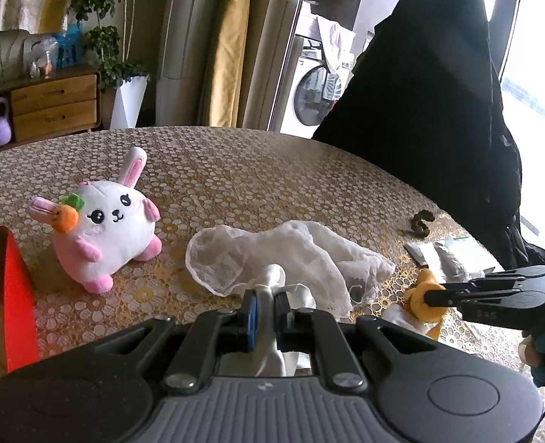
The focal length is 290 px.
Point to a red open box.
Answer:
[20, 295]

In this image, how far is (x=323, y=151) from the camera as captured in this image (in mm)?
673

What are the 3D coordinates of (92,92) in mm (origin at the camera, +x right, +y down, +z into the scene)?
(-972, -711, 1215)

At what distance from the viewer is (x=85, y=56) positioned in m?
1.24

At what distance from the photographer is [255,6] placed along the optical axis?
128.3cm

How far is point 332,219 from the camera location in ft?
1.42

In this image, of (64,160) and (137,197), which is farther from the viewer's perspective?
(64,160)

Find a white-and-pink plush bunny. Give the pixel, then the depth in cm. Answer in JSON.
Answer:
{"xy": [109, 226], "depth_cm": 21.7}

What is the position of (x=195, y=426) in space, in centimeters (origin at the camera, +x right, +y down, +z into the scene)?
(-1.4, 3.8, 4.2)

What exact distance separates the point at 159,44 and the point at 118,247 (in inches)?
68.74

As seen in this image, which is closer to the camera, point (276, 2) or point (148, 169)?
point (148, 169)

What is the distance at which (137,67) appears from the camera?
134.8 centimetres

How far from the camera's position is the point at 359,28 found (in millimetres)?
1847

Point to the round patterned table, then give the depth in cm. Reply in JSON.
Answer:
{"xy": [267, 165], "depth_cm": 53.7}

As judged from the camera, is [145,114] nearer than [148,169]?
No

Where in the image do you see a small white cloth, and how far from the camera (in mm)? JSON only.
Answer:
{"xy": [273, 280], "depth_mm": 156}

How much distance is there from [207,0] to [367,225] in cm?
156.1

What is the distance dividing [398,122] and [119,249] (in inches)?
30.19

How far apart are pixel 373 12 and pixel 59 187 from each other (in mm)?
2544

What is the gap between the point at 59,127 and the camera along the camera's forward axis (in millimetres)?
1177

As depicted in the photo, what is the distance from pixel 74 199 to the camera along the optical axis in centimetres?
19.8

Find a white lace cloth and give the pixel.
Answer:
(286, 257)
